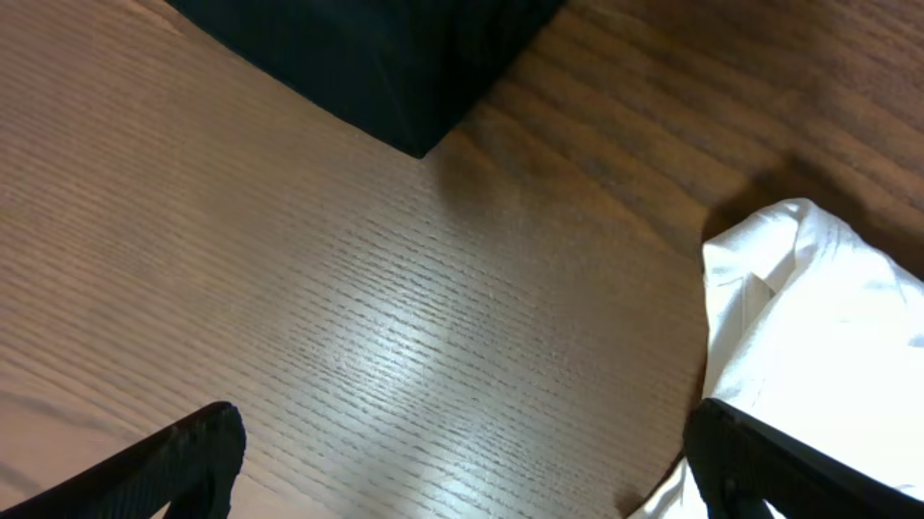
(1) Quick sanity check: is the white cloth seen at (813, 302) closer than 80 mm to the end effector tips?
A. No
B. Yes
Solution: A
